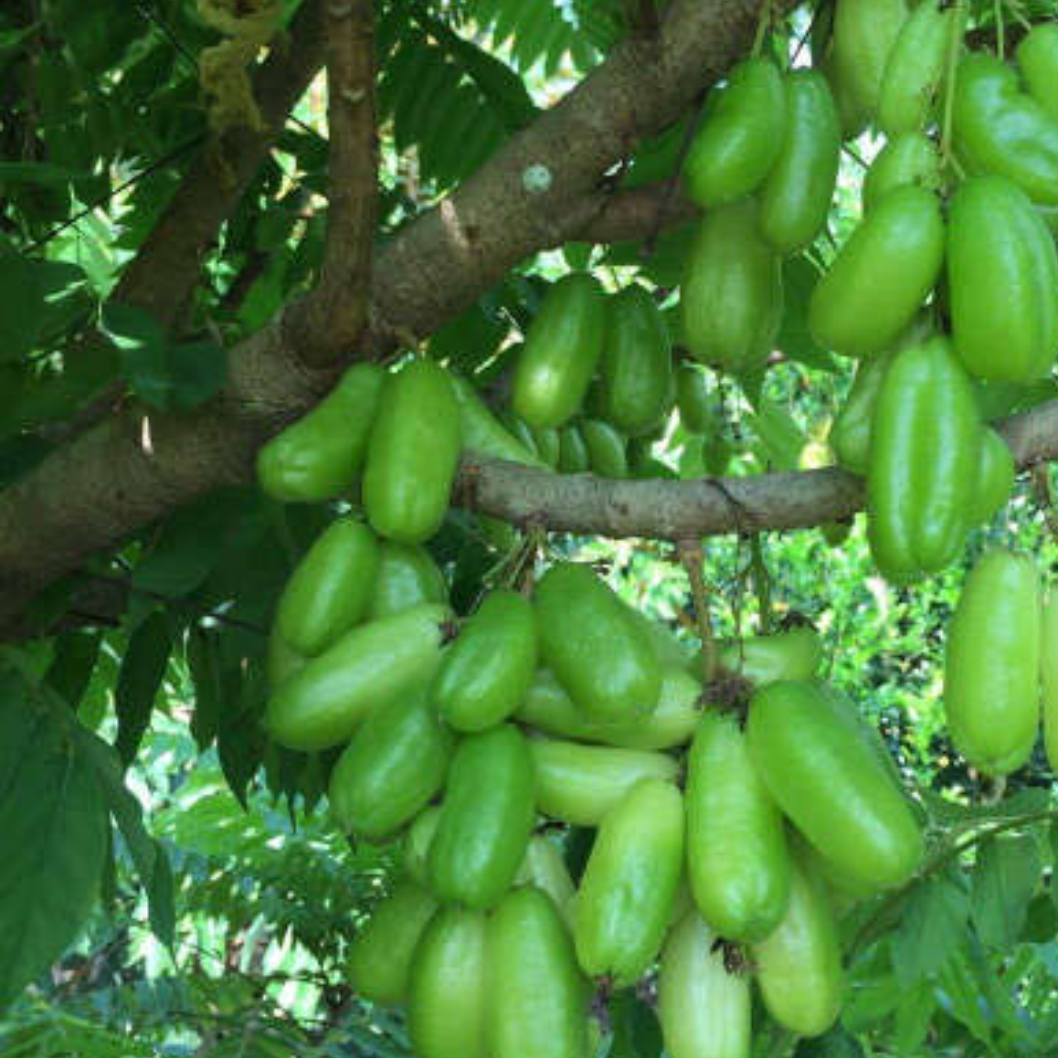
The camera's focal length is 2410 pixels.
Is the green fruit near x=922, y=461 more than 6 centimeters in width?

No

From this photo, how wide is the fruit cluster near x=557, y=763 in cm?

16.4 centimeters

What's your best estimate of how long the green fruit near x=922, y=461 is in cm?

7.0 centimeters

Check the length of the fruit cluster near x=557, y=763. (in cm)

23.5 centimeters

